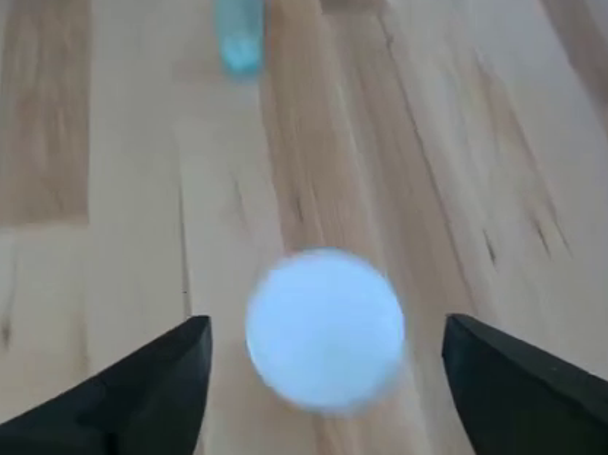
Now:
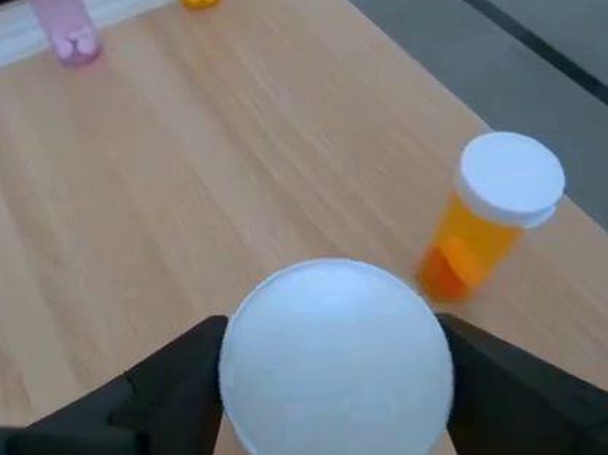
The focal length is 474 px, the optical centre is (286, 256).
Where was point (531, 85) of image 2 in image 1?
out of view
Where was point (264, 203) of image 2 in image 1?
out of view
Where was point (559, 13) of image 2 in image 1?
out of view
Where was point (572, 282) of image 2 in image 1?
out of view
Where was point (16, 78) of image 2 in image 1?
out of view
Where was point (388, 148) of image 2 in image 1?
out of view
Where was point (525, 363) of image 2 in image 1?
on the gripper
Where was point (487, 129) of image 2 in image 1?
out of view
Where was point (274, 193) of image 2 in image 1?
out of view
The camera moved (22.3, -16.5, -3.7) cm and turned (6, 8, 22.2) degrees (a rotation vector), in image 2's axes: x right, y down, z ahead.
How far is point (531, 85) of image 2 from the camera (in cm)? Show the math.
Match in image 1: out of view, so can't triangulate
Estimated depth ≈ 163.6 cm
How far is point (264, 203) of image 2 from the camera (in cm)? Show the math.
Match in image 1: out of view, so can't triangulate
Estimated depth ≈ 18.7 cm
